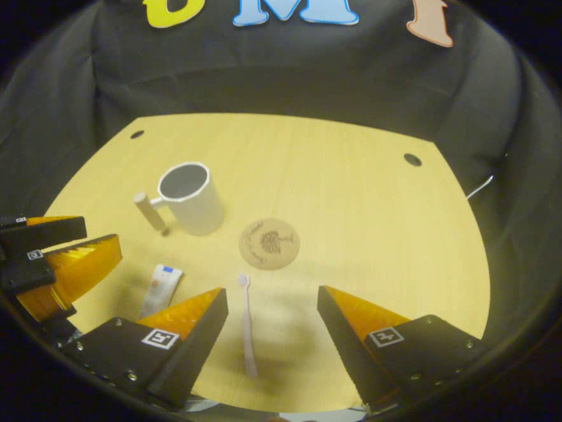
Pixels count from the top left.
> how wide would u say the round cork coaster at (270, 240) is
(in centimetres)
I'd estimate 9.5 centimetres.
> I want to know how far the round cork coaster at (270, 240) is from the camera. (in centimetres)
Approximately 31.6 centimetres.
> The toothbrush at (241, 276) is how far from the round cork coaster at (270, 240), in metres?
Close to 0.080 metres.
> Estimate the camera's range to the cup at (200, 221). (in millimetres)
It's roughly 289 millimetres from the lens.
